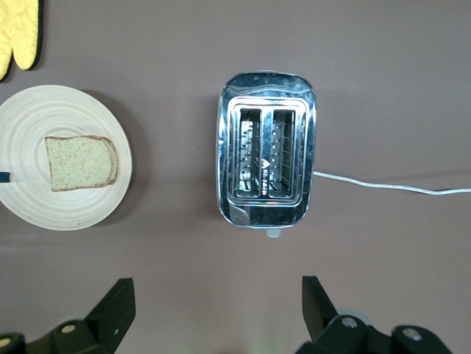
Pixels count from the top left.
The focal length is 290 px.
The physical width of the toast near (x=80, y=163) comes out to 14.7 centimetres.
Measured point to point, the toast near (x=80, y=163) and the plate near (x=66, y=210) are 11.3 centimetres apart.
